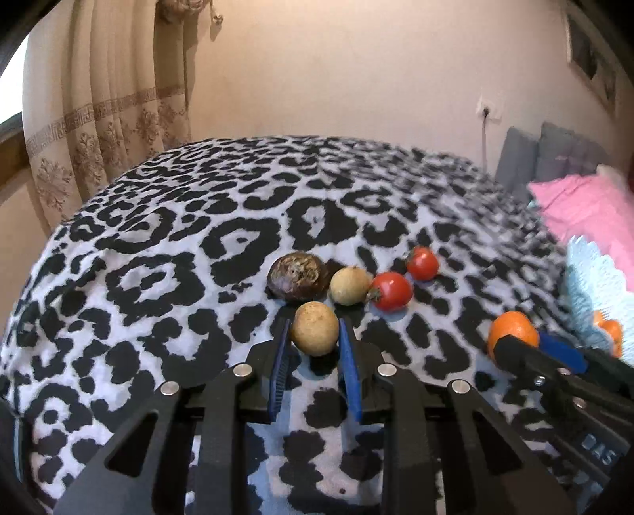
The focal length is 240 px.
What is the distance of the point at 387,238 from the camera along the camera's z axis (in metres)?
0.22

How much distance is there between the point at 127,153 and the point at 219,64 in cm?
59.9

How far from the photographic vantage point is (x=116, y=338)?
0.403ft

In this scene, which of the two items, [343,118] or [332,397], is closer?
[332,397]

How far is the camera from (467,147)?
3.310 feet

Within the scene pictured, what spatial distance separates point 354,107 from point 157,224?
1.04 m

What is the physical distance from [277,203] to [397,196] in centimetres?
14.2

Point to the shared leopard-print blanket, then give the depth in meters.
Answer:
[198, 246], 0.193 meters

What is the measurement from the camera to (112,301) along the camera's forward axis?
0.14 m

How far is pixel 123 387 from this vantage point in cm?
10.0

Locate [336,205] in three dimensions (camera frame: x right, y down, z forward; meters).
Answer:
(0.022, -0.057, 0.245)

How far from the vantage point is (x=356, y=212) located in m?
0.24

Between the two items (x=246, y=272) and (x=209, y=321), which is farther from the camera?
(x=246, y=272)

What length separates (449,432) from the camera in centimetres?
5.2

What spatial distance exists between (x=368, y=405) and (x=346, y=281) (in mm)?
95

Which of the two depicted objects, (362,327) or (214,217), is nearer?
(362,327)

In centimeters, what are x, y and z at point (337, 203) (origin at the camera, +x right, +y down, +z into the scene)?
(2.4, -5.9, 24.6)

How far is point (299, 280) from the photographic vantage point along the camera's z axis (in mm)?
155
